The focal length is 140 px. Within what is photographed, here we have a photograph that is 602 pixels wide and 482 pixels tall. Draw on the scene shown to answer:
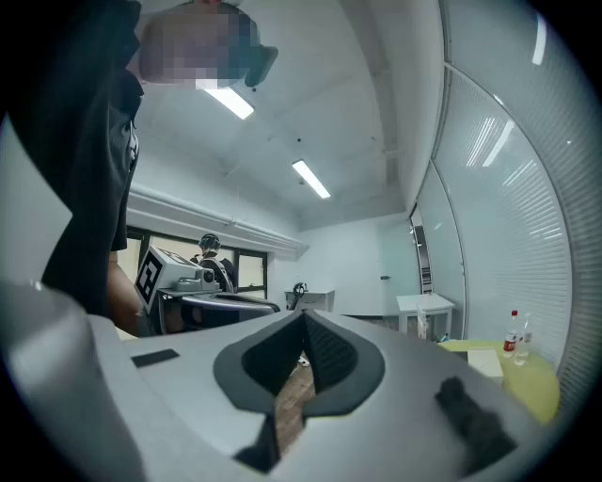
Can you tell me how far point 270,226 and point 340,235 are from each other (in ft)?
6.07

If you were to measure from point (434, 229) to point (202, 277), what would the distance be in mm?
2482

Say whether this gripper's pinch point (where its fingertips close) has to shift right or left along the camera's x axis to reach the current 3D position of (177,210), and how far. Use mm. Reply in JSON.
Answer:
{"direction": "left", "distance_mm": 1679}

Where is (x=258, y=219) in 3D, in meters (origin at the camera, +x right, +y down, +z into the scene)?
(-1.030, -0.444, 3.102)

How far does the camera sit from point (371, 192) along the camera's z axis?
356.6 cm

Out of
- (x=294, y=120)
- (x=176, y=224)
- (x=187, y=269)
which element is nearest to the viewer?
(x=187, y=269)

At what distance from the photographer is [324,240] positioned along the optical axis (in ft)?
13.09

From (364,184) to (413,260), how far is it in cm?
227.0

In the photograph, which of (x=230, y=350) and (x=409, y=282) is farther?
(x=409, y=282)

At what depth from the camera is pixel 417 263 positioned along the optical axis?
271.5cm

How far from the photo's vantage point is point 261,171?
2.88 meters

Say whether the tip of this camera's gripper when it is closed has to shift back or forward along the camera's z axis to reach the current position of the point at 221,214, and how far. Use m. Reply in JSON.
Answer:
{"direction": "forward", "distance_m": 1.868}

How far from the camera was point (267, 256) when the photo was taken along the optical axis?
362.5 cm

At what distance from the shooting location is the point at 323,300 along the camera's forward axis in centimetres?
338.4

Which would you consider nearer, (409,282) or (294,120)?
(294,120)

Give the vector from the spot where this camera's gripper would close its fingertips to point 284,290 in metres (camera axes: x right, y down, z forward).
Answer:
(-0.505, 1.299, 3.518)

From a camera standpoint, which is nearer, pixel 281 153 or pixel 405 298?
pixel 405 298

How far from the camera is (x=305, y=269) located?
408.1cm

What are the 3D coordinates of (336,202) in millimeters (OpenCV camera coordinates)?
(949, -1073, 4030)

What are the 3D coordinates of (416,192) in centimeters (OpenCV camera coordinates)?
(196.3, -82.2, 203.6)

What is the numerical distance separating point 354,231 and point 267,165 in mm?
2627

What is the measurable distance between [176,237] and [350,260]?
377.7 centimetres

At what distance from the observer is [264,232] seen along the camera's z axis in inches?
108.74

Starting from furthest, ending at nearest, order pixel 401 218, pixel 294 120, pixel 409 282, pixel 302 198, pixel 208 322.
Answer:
pixel 302 198 > pixel 401 218 > pixel 409 282 > pixel 294 120 > pixel 208 322

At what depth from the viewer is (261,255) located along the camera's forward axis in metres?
3.51

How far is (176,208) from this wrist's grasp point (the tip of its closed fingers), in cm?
218.5

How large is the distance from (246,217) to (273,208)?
902 mm
